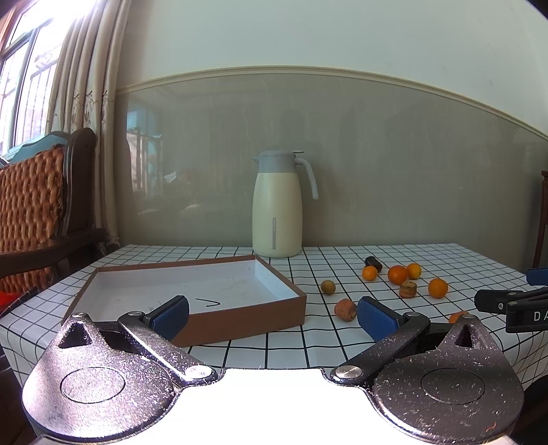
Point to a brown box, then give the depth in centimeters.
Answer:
(240, 317), 30.7 centimeters

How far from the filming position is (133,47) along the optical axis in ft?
2.170

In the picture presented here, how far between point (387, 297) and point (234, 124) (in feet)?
2.066

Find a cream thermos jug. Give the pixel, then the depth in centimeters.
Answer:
(277, 205), 62.7 centimeters

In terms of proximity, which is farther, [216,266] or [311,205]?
[311,205]

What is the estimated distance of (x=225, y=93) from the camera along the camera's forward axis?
27.57 inches

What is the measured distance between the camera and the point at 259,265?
50.5cm

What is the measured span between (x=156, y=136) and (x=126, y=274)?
1.662 ft

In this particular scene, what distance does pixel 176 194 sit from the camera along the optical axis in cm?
76.4

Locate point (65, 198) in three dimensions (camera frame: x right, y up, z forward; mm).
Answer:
(-628, 115, 578)

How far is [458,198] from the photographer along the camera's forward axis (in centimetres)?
75.4

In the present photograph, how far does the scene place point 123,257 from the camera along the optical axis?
0.618 m

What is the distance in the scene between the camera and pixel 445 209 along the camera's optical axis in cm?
76.3

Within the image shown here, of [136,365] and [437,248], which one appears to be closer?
[136,365]

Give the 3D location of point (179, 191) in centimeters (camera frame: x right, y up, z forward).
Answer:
(-29.6, 14.2, 76.2)

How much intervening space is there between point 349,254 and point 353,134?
368mm

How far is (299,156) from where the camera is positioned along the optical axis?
0.738 meters

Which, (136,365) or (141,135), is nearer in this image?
(136,365)

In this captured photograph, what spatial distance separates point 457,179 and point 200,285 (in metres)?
0.903

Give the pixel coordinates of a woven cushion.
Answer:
[31,201]
